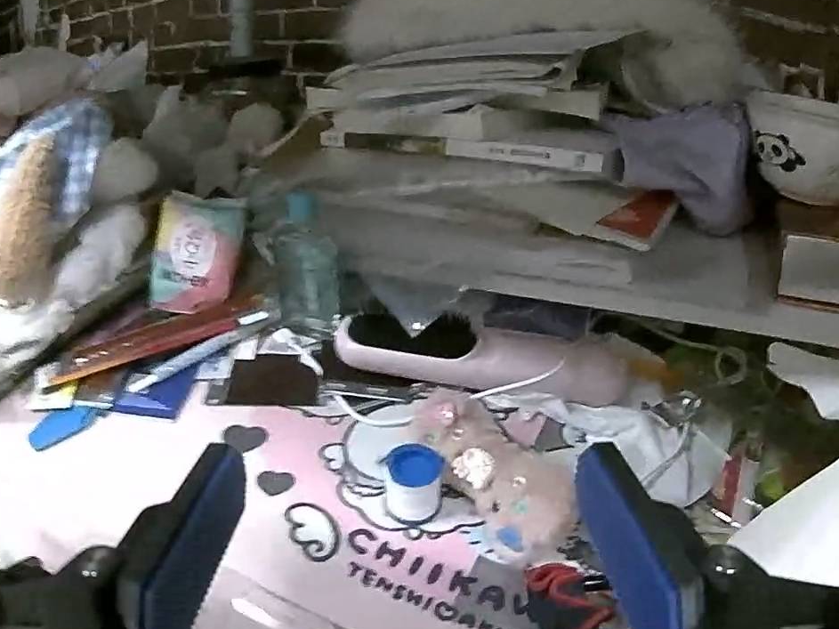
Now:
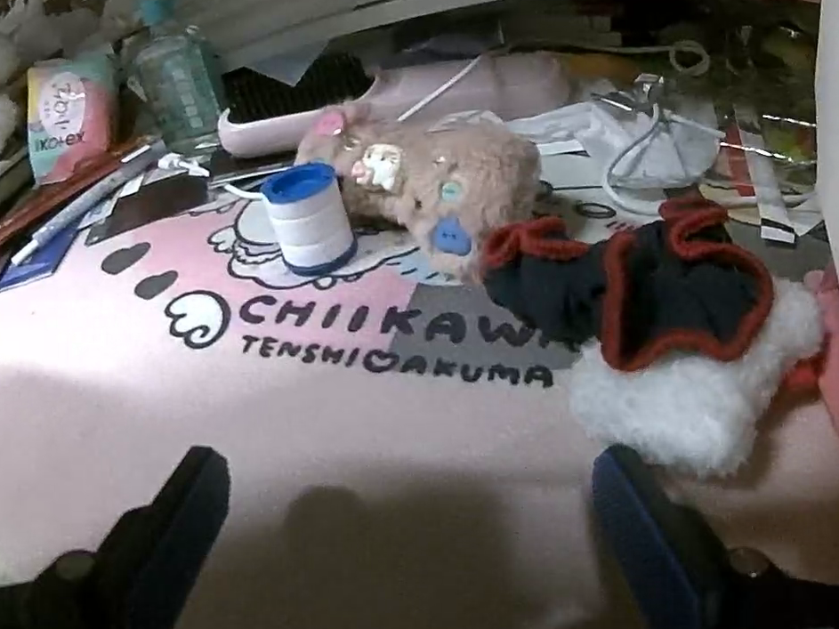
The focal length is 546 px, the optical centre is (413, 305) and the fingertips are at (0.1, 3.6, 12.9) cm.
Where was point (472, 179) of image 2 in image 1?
[538, 506]
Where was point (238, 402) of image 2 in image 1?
[345, 616]
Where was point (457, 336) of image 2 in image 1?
[498, 605]
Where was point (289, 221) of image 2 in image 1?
[401, 493]
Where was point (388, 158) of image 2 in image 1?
[482, 468]
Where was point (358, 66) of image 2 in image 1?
[468, 326]
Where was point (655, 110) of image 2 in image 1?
[685, 428]
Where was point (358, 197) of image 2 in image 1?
[451, 478]
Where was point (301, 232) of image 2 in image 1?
[408, 502]
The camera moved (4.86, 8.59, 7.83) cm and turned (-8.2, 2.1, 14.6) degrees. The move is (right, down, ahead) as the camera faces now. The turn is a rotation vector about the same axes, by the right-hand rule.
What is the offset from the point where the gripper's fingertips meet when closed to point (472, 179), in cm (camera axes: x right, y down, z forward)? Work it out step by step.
Same point in image 1: (538, 506)
Lens distortion: too large to triangulate
Estimated depth ≈ 17.8 cm
Right of the camera = (x − centre x) × depth / focal length = (472 − 413) × 17.8 / 546 = 1.9 cm
Down from the camera = (y − centre y) × depth / focal length = (179 − 305) × 17.8 / 546 = -4.1 cm
From the fingertips = (right, down, depth) − fingertips = (1.9, -4.1, 17.8) − (0.1, 3.6, 12.9) = (1.8, -7.7, 4.9) cm
Between the fingers? no
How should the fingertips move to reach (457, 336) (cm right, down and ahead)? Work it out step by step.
Same point in image 1: (498, 605)
Lens distortion: too large to triangulate
Estimated depth ≈ 17.0 cm
Right of the camera = (x − centre x) × depth / focal length = (457 − 413) × 17.0 / 546 = 1.4 cm
Down from the camera = (y − centre y) × depth / focal length = (336 − 305) × 17.0 / 546 = 1.0 cm
From the fingertips = (right, down, depth) − fingertips = (1.4, 1.0, 17.0) − (0.1, 3.6, 12.9) = (1.3, -2.6, 4.1) cm
Between the fingers? no
